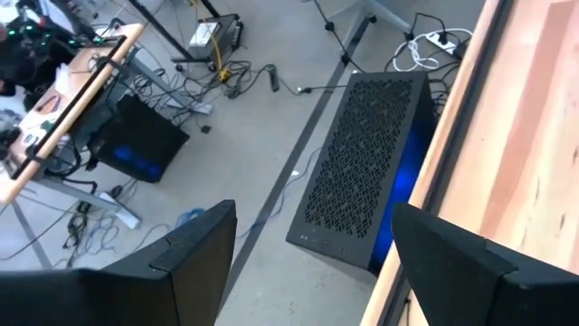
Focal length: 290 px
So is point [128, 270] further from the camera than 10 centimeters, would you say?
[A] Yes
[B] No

B

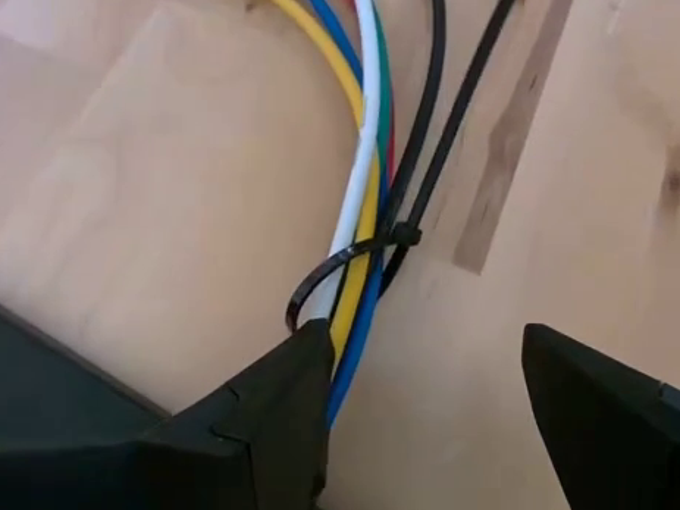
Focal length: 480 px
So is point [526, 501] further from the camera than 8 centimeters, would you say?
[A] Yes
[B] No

A

